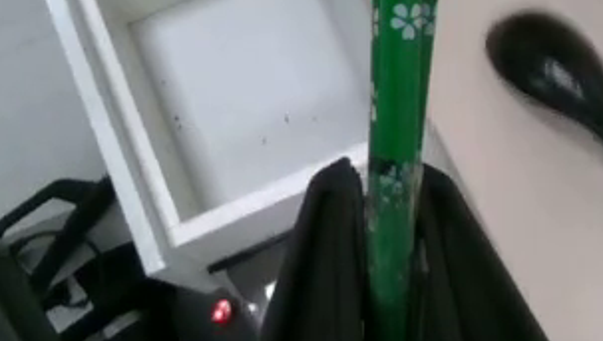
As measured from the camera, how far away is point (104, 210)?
0.875 m

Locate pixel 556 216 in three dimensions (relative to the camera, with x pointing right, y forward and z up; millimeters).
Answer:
(98, 246, -18)

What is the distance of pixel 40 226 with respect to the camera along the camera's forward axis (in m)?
0.883

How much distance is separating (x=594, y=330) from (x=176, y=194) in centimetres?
43.1

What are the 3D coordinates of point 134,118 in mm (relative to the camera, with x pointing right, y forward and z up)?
(-150, 599, 46)

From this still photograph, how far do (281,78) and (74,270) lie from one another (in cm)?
39.5

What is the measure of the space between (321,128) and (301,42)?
0.095 metres

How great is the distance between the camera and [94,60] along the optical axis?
599 millimetres

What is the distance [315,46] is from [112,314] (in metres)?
0.454

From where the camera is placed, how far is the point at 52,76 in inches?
45.31

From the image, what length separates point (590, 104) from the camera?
0.816 ft

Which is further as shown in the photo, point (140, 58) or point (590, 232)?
point (140, 58)

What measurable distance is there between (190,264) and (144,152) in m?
0.116

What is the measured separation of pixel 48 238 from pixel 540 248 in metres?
0.741

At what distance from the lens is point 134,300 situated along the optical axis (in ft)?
2.882

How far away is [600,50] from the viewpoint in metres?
0.256

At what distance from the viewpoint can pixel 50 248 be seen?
84.2 centimetres

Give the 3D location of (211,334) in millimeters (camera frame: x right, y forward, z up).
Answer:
(-112, 815, -205)

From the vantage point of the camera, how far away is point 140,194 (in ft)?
1.822
